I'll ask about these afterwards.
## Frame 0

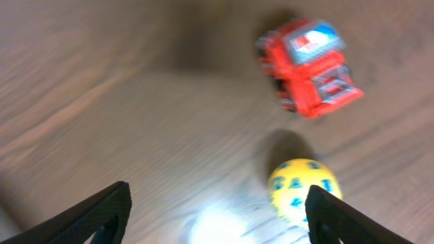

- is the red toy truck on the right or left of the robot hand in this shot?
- Right.
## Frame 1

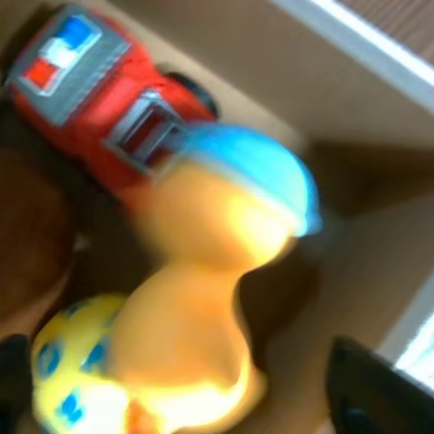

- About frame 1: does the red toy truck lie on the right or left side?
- Left.
